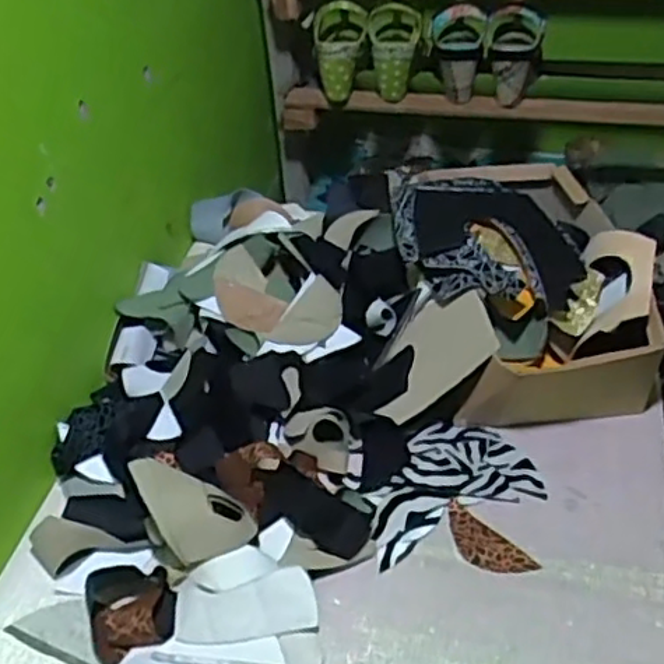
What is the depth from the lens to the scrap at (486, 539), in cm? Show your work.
Opposite edges: (449, 506), (535, 571)
Physical size parallel to the image plane ≈ 9.9 cm
Apparent size = √((535 − 449)² + (571 − 506)²) = 108 px
Focal length ≈ 790 px
Distance = focal length × physical size ÷ apparent size = 790 × 9.9 ÷ 108 = 72.4 cm
